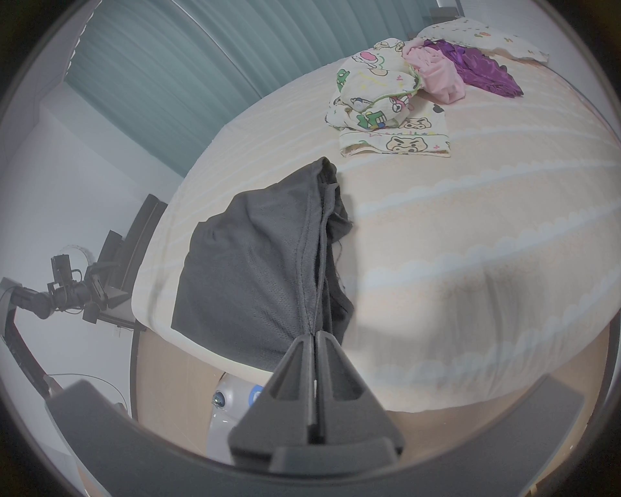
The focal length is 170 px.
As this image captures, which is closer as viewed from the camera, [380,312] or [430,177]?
[380,312]

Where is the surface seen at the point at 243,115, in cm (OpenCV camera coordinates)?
(-44.9, -89.2, 89.2)

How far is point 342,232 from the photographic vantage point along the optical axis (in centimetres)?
16.0

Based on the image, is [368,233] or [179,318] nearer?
[368,233]

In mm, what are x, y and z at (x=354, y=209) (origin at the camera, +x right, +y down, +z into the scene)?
(47, -41, 170)

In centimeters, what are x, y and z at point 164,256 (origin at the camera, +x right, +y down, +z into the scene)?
(-45.8, 2.3, 42.3)

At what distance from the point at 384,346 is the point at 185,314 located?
10.53 inches

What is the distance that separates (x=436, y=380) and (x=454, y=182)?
0.569 ft

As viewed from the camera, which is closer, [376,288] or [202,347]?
[376,288]

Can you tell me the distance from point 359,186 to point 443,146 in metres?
0.112

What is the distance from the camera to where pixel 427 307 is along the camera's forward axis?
103 mm

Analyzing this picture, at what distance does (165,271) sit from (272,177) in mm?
389

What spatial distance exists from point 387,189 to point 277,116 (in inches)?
20.15

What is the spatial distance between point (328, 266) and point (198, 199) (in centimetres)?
50.0

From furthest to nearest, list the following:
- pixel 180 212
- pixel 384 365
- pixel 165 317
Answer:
pixel 180 212 → pixel 165 317 → pixel 384 365

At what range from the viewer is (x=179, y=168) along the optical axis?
70.65 inches

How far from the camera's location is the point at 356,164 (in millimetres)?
198

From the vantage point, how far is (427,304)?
4.08 inches

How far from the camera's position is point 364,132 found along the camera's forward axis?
0.654 ft

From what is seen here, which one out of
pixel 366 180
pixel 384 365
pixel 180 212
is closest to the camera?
pixel 384 365

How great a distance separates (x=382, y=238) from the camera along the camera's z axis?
143 millimetres

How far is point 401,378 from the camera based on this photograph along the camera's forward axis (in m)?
0.092

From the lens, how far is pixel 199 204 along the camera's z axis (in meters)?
0.421
